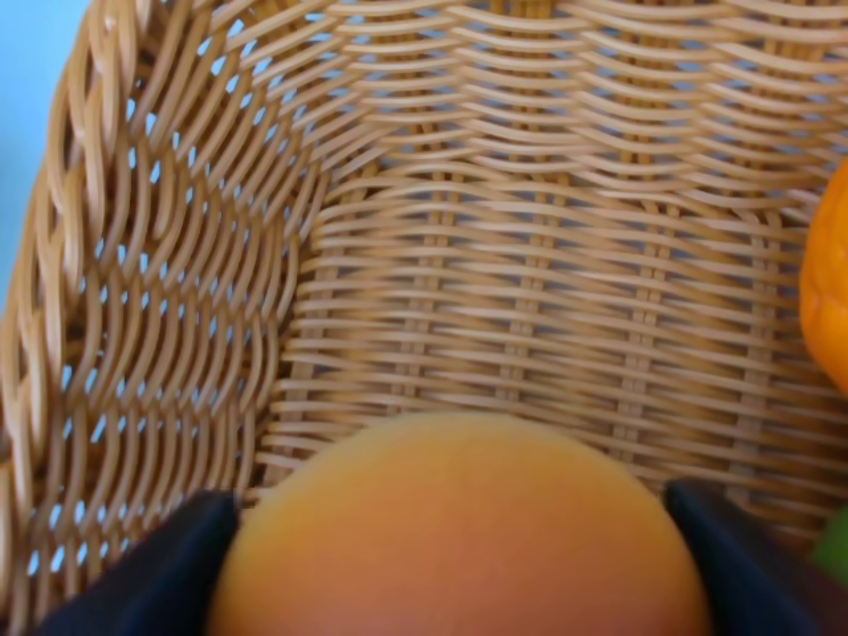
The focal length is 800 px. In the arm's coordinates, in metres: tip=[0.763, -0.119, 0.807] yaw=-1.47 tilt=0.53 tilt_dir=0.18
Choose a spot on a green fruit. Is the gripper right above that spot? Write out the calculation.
Green fruit: pixel (826, 555)
Spot straight below the gripper: (455, 529)
Gap right in the image ≈ 0.079 m
Gap up in the image ≈ -0.012 m
Image right, in the arm's axes = (cos(yaw), sin(yaw)) = (cos(-1.47), sin(-1.47)) = (0.101, -0.995)
Image up, in the arm's axes = (-sin(yaw), cos(yaw)) = (0.995, 0.101)
Move = gap right × image right + gap up × image up = 0.079 × (0.101, -0.995) + (-0.012) × (0.995, 0.101) = (-0.004, -0.080) m
Goal = tip + move = (0.763, -0.119) + (-0.004, -0.080) = (0.759, -0.199) m
Length of the move = √((-0.004)² + (-0.080)²) = 0.080 m
Lined up (within 0.02 m)? 0.080 ≥ 0.02, so no
